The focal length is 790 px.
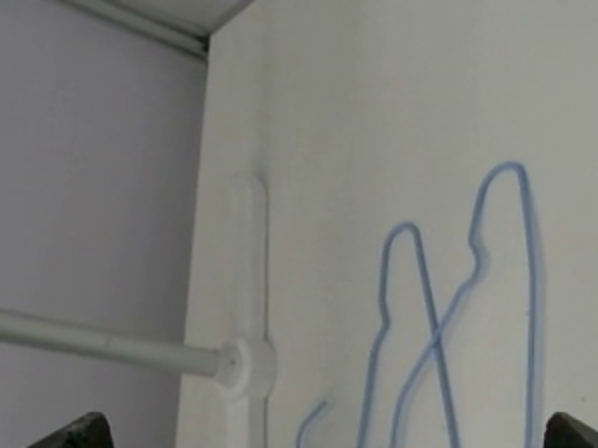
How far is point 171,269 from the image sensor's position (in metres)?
0.904

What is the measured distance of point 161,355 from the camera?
0.621m

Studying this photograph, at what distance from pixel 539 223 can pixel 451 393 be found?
12.1 centimetres

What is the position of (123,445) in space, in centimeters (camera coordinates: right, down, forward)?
(-18.6, 23.4, 81.7)

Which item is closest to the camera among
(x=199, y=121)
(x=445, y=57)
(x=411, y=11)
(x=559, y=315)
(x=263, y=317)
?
(x=559, y=315)

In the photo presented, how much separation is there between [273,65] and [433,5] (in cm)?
22.6

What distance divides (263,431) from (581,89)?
372 millimetres

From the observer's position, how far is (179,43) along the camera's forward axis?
3.202 feet

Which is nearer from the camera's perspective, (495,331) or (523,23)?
(495,331)

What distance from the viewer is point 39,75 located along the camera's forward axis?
0.874 metres

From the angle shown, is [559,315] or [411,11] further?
[411,11]

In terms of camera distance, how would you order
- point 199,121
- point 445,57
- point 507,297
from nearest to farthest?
1. point 507,297
2. point 445,57
3. point 199,121

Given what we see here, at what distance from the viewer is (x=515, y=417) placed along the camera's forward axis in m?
0.448

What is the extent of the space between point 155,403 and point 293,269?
0.903 feet

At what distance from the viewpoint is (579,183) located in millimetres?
457

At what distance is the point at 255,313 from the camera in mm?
700

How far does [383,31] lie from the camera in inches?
25.98

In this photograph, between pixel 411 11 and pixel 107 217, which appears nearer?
pixel 411 11

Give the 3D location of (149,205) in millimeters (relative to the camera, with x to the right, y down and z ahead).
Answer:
(-169, -19, 908)

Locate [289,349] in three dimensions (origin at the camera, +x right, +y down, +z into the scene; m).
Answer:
(-0.008, 0.106, 0.657)

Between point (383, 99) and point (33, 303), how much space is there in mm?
417

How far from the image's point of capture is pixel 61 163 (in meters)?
0.863

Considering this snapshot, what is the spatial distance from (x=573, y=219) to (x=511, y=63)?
0.130 metres
